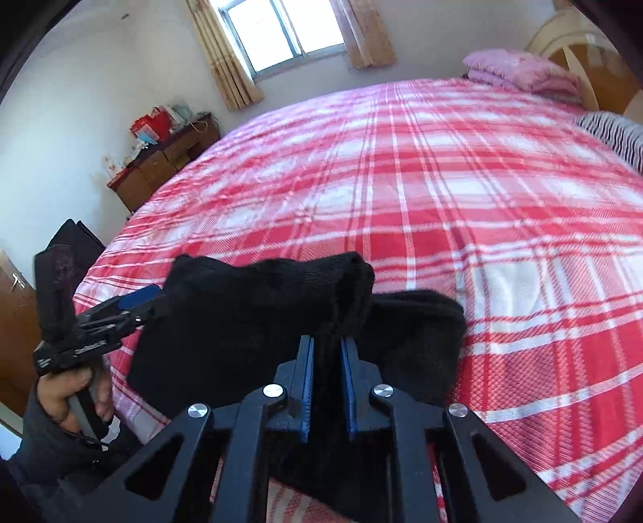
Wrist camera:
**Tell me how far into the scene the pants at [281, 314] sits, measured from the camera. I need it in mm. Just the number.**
144

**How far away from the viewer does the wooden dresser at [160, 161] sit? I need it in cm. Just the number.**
158.5

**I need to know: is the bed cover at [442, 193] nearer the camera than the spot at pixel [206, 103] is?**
Yes

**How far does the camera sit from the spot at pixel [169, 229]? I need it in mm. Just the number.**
456

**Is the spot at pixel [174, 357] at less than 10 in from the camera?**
Yes

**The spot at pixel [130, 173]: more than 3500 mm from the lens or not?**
No

